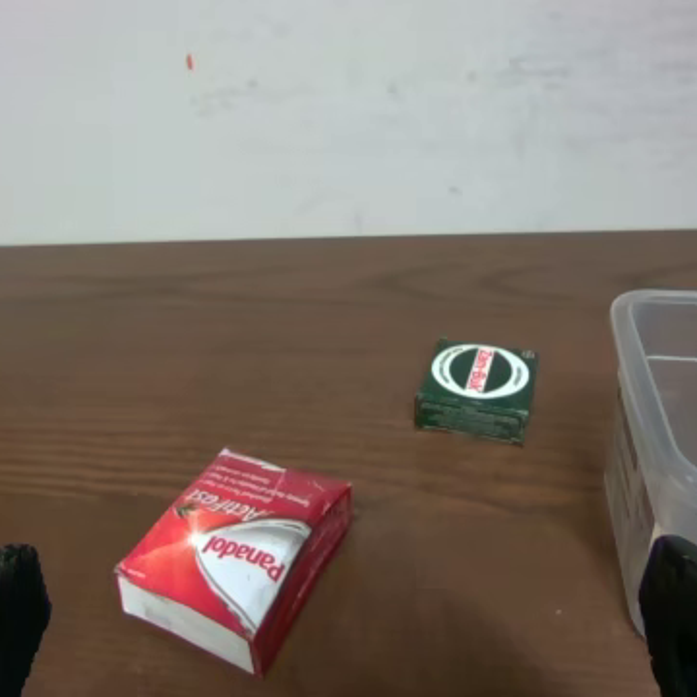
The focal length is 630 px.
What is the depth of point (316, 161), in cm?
58.4
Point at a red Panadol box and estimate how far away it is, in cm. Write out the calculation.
Pixel: (217, 574)
Opposite edges: (182, 635), (278, 467)
Size in pixels = √((278 − 182)² + (635 − 467)²) = 193 px
True size ≈ 8.2 cm
Distance = focal length × true size ÷ size in pixels = 630 × 8.2 ÷ 193 = 26.8 cm
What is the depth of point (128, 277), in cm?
58.7
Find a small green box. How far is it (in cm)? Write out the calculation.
Pixel: (475, 393)
Opposite edges: (424, 381), (531, 398)
Size in pixels = √((531 − 424)² + (398 − 381)²) = 108 px
True size ≈ 6.0 cm
Distance = focal length × true size ÷ size in pixels = 630 × 6.0 ÷ 108 = 35.0 cm
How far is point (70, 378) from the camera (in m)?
0.450
